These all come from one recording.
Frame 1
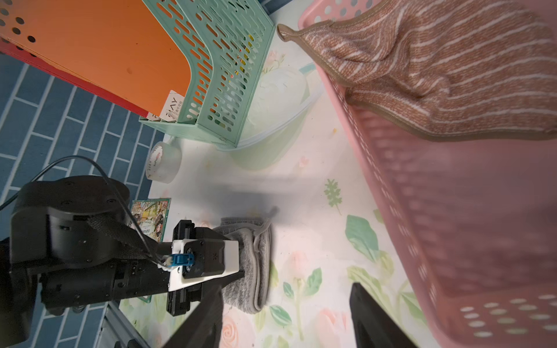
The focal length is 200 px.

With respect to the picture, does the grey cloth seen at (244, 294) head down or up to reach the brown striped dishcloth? Up.
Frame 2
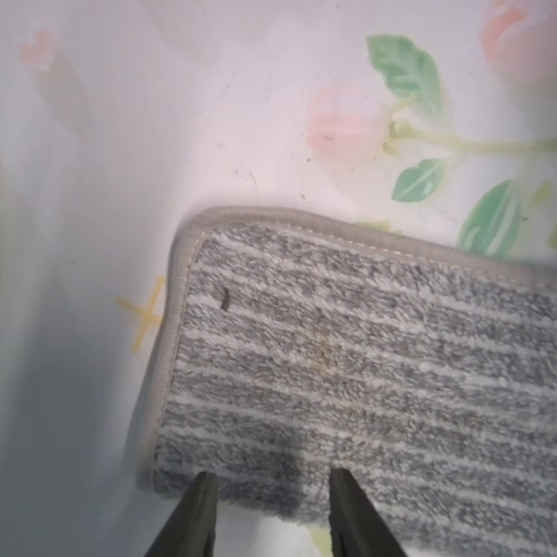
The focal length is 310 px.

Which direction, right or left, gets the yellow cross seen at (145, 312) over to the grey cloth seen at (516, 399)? Right.
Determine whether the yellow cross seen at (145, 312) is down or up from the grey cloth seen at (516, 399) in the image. Up.
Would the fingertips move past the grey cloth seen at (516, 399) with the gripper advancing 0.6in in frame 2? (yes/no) No.
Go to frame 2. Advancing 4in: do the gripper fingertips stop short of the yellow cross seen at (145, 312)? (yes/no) No.
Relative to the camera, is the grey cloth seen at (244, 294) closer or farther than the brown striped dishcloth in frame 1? Farther.
